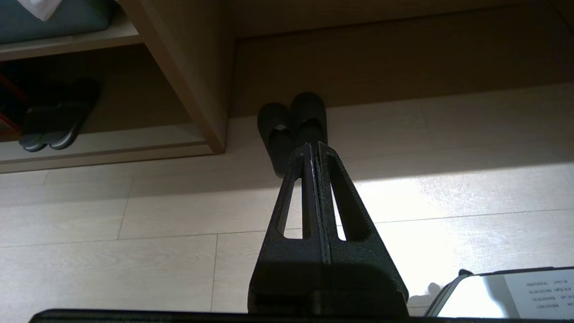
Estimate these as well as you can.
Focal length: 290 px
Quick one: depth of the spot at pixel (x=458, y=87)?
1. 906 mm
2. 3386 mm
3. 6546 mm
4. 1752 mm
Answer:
1
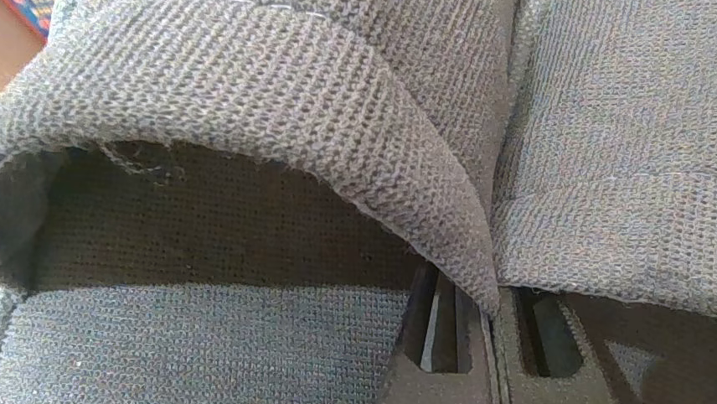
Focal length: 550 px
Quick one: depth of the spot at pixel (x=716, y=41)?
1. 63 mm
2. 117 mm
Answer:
2
